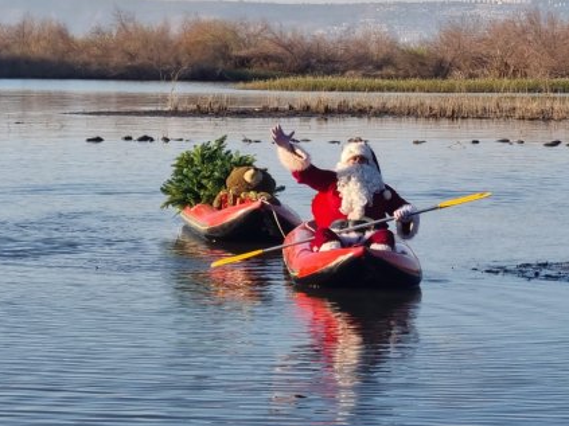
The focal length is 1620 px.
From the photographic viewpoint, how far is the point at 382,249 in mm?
16358

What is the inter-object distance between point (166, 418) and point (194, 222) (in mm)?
11662

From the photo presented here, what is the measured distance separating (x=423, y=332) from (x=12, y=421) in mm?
5173

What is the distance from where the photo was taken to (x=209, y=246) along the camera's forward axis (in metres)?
20.9

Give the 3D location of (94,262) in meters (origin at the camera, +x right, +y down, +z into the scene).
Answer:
(-2.20, 0.58, 18.72)

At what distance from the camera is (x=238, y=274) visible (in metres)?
18.4

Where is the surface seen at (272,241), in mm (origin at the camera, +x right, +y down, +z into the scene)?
(-158, 368, 21100)

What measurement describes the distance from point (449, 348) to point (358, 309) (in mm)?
2557

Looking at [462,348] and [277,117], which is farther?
[277,117]

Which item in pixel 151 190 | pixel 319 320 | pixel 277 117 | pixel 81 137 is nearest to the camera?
pixel 319 320

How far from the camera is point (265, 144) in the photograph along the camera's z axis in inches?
1603

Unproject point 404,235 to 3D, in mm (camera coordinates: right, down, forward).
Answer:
(1264, 242, 17198)

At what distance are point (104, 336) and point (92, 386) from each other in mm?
2399

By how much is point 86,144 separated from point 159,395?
28672mm

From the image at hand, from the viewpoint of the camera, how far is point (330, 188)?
1722 cm

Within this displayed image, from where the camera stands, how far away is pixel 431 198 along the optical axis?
91.4 ft

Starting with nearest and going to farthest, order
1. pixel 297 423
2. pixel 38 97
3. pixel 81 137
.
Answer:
pixel 297 423 < pixel 81 137 < pixel 38 97

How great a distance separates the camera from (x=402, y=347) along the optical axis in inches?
529

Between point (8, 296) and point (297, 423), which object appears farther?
point (8, 296)

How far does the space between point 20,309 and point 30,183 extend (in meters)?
14.2

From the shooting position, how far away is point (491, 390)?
11238 mm

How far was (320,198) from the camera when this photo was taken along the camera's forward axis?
17.3 m
